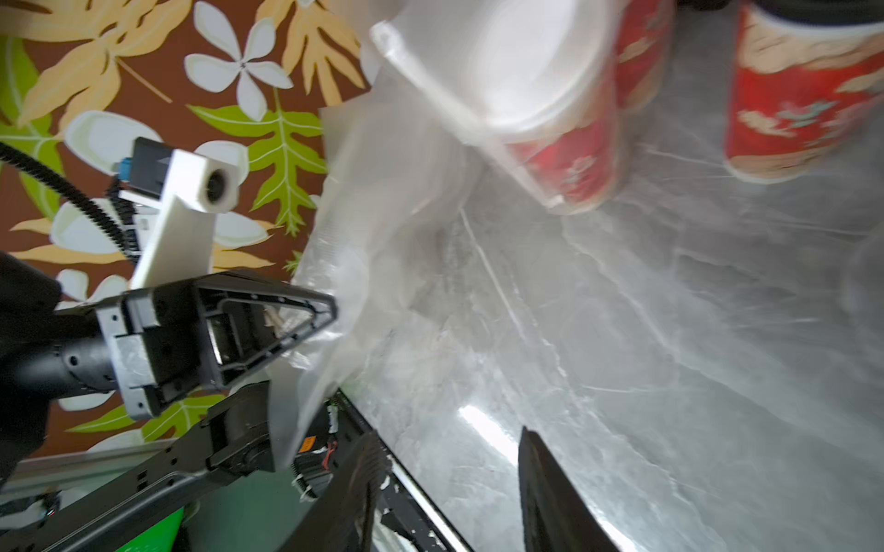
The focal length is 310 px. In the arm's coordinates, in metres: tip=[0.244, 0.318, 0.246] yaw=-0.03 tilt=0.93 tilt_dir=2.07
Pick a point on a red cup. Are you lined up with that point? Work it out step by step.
Red cup: at (793, 94)
Spot straight below the gripper: (587, 405)
Error right in the image ≈ 0.138 m
Error up in the image ≈ 0.151 m
Image right, in the arm's axes = (cos(yaw), sin(yaw)) = (cos(-0.03), sin(-0.03)) = (1.000, -0.030)
Image up, in the arm's axes = (-sin(yaw), cos(yaw)) = (0.030, 1.000)
Move = error right * image right + error up * image up = 0.138 * (1.000, -0.030) + 0.151 * (0.030, 1.000) = (0.143, 0.147) m
Goal = tip + move = (0.244, 0.318) + (0.143, 0.147) = (0.387, 0.465) m
Length of the move = sqrt(0.143^2 + 0.147^2) = 0.205 m
Lined up (within 0.02 m)? 0.205 >= 0.02, so no
